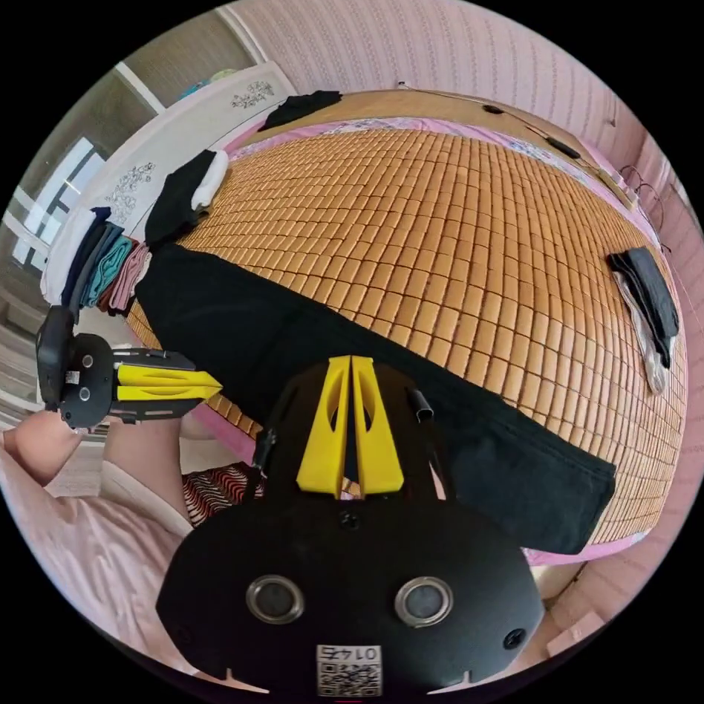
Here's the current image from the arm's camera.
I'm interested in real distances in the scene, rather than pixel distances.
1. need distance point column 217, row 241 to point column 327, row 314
Around 0.363 meters
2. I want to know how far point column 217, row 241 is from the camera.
Around 0.375 meters
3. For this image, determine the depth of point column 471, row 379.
Around 0.195 meters
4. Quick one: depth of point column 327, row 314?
Around 0.250 meters
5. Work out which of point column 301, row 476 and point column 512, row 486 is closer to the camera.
Point column 301, row 476
